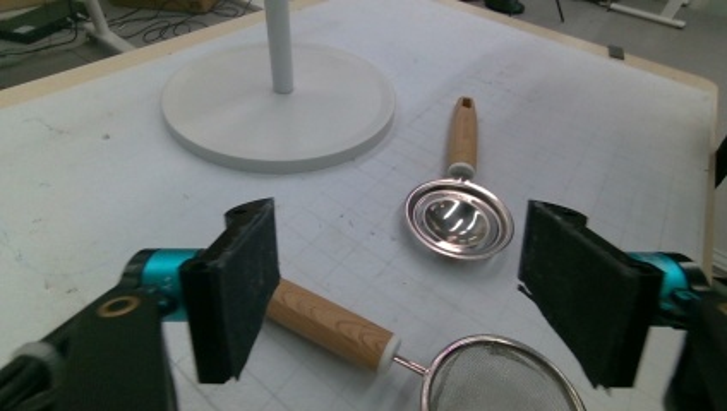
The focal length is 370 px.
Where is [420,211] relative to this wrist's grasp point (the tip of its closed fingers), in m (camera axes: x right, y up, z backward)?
(0.029, 0.003, -0.141)

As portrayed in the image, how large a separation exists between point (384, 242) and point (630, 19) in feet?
11.33

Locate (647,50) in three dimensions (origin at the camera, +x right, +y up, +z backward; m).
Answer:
(1.791, 0.977, -2.333)

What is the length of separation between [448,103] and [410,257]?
0.659 ft

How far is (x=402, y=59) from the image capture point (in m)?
0.44

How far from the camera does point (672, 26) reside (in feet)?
8.86

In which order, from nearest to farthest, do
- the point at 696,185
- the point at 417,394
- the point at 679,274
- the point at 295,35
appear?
the point at 679,274, the point at 417,394, the point at 696,185, the point at 295,35

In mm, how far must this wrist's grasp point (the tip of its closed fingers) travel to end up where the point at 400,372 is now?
108

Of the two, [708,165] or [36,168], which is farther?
[708,165]

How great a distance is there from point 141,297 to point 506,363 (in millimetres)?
186

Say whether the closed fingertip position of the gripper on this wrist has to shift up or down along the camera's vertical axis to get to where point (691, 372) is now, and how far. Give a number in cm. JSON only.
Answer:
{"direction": "down", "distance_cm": 2.2}

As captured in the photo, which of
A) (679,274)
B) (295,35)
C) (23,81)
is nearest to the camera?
(679,274)

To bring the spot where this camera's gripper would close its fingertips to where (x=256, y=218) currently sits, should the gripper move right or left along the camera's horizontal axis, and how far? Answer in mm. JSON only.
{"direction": "left", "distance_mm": 36}

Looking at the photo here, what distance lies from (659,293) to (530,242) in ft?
0.13

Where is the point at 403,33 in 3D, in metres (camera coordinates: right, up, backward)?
(0.053, 0.228, -0.492)

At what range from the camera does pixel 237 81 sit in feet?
1.14

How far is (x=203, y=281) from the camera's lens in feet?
0.22

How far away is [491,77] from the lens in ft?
1.39

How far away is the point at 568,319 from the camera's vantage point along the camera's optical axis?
3.39 inches

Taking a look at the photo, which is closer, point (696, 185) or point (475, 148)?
point (475, 148)

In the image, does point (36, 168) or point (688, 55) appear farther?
point (688, 55)

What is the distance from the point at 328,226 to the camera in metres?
0.25

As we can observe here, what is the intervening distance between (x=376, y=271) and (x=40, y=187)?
235 millimetres

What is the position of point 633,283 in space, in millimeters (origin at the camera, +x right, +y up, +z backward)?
(49, -14, -68)

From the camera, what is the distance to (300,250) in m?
0.23

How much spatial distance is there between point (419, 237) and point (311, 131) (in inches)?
5.20

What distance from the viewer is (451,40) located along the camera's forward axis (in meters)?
0.49
